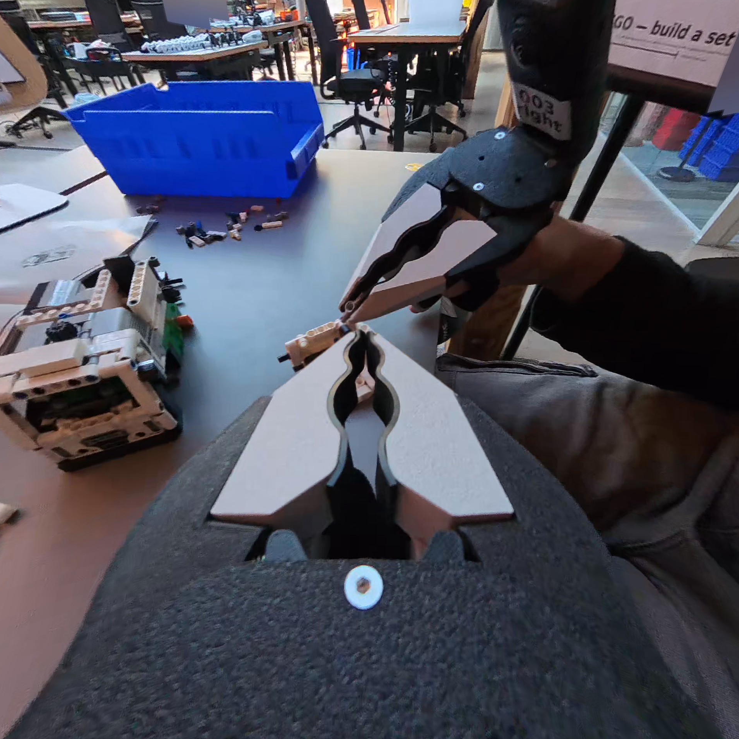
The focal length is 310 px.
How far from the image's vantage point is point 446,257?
18.9 centimetres

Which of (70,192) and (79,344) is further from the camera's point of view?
(70,192)

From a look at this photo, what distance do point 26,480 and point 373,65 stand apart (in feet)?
12.54

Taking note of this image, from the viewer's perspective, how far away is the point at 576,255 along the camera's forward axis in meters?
0.25

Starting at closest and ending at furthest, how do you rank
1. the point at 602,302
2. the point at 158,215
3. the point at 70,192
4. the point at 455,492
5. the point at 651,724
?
1. the point at 651,724
2. the point at 455,492
3. the point at 602,302
4. the point at 158,215
5. the point at 70,192

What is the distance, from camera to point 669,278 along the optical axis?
0.26 metres

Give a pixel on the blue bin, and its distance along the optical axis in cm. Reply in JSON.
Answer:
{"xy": [198, 139], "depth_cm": 40.4}

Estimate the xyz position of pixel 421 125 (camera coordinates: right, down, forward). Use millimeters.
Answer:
(497, -2331, 3004)

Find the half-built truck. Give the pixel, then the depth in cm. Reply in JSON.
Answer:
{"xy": [88, 360], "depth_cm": 17.3}

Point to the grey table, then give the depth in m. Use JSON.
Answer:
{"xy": [245, 288], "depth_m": 0.319}

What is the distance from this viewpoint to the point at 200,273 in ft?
1.11

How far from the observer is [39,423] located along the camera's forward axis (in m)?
0.18

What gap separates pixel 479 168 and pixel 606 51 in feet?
0.23

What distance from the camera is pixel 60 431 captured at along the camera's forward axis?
0.587 feet

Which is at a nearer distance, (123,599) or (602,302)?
(123,599)

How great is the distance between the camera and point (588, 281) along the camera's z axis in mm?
262

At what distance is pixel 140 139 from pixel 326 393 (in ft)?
1.72

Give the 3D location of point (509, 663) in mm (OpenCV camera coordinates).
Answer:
(19, 40, 42)

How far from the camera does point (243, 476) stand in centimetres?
7.2

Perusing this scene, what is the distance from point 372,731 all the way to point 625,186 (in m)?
3.26

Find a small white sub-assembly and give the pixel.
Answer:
(313, 346)
